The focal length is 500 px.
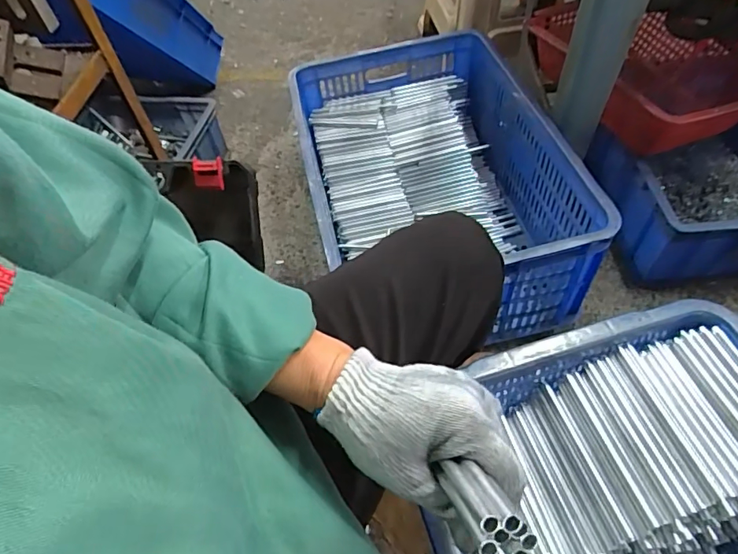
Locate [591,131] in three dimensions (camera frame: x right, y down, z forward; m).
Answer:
(0.409, -0.267, 0.913)

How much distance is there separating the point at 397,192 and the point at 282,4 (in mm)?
1161

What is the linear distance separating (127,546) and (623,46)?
2.966 ft

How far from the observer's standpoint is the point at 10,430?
0.149m

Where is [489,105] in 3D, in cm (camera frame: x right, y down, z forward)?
(27.5, -39.1, 112.9)

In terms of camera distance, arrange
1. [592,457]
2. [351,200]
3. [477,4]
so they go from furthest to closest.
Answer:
1. [477,4]
2. [351,200]
3. [592,457]

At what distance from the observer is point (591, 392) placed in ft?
1.568

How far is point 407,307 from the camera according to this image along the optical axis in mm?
411

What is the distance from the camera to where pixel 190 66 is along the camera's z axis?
1.336 meters

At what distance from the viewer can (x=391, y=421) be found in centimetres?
28.0

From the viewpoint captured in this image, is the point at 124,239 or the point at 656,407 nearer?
the point at 124,239

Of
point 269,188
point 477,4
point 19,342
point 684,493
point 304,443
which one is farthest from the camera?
point 477,4

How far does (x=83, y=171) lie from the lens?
9.53 inches

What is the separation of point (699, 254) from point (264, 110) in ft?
3.614

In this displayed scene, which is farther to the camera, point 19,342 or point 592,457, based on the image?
point 592,457

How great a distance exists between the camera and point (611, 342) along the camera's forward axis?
0.478m

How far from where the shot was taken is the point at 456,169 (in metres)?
1.038

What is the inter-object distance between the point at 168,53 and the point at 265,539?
1.291m

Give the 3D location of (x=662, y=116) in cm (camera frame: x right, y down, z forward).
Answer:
(49.2, -26.9, 83.1)

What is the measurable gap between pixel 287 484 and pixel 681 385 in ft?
1.293

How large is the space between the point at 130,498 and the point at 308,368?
137mm

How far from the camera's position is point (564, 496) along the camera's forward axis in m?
0.456

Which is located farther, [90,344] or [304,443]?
[304,443]
